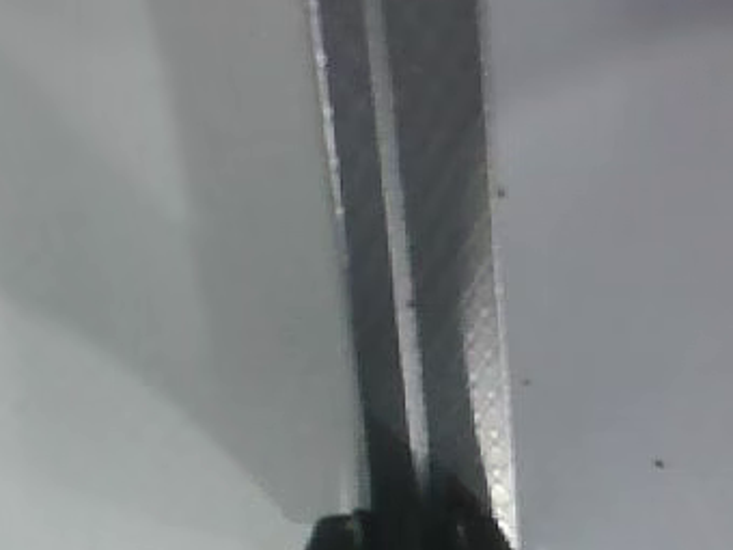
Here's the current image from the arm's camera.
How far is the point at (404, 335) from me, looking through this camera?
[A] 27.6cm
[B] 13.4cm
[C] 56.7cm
B
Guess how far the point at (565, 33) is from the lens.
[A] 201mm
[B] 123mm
B
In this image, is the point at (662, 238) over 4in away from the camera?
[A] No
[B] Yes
B
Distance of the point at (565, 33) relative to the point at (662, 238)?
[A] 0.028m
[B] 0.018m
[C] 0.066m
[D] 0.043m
A
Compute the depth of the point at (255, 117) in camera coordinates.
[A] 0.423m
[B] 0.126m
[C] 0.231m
B
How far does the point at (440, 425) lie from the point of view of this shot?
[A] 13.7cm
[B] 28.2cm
A
